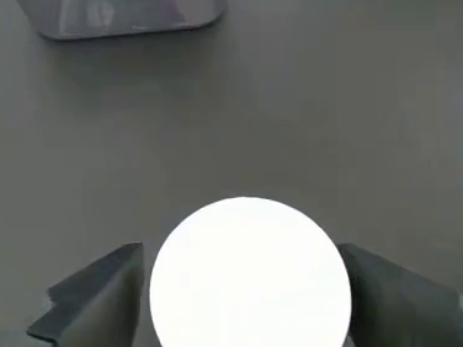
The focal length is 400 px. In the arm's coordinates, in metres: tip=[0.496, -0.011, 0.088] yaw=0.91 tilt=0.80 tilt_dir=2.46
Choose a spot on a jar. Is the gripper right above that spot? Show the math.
Jar: at (250, 298)
Where the gripper would land: (239, 266)
Error right in the image ≈ 0.000 m
Error up in the image ≈ -0.013 m
Image right, in the arm's axes = (cos(yaw), sin(yaw)) = (cos(0.91), sin(0.91)) = (0.614, 0.790)
Image up, in the arm's axes = (-sin(yaw), cos(yaw)) = (-0.790, 0.614)
Move = error right · image right + error up · image up = 0.000 · (0.614, 0.790) + (-0.013) · (-0.790, 0.614) = (0.010, -0.008) m
Goal = tip + move = (0.496, -0.011) + (0.010, -0.008) = (0.506, -0.019) m
Distance to move = √(0.010² + (-0.008)²) = 0.013 m
Lined up (within 0.02 m)? 0.013 < 0.02, so yes
